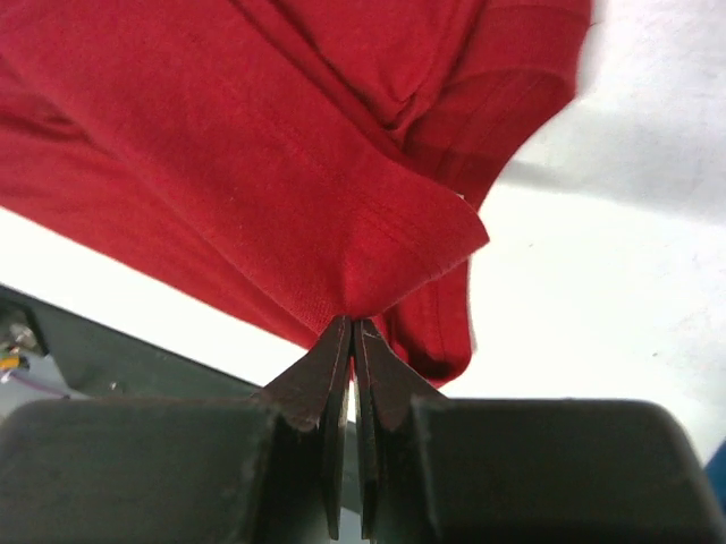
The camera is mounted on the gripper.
Tell me the distance from the viewpoint to the cloth @ (227,147). Reply in plain English. -> About 20.4 centimetres.
How much distance separates the camera from the surface at (280,35)? Reply in plain English. -> It's 18.2 centimetres away.
Using depth, how far is the surface at (656,282) from the cloth @ (227,147)? Reply in plain English. -> Looks like 20.0 centimetres.
Which is the more faraway one, the surface at (48,223) or the surface at (209,219)? Reply in plain English. -> Looks like the surface at (48,223).
In this picture, how far from the camera is the surface at (374,79)? Reply in plain English. -> The surface at (374,79) sits about 18.1 centimetres away.
Quick one: depth of the surface at (305,117)? Reply in plain English. -> The surface at (305,117) sits about 19.1 centimetres away.
